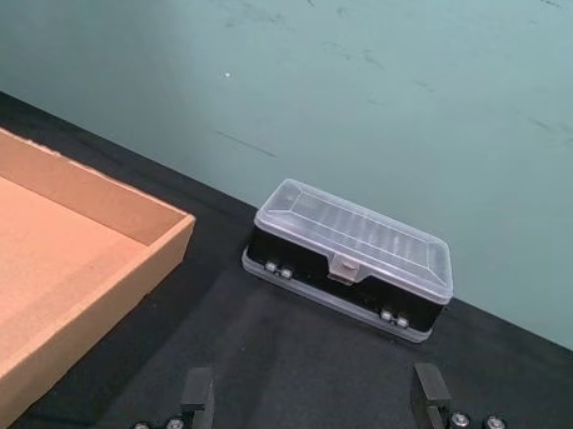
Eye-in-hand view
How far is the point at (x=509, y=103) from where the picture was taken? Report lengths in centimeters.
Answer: 61.0 cm
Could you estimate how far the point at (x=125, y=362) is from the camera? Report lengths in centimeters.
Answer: 27.1 cm
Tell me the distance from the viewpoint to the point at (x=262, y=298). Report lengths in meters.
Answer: 0.362 m
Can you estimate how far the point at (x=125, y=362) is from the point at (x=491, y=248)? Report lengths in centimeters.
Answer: 55.4 cm
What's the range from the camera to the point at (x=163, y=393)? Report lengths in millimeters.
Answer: 263 mm
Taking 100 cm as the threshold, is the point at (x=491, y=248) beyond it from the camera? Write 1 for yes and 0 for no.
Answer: 0
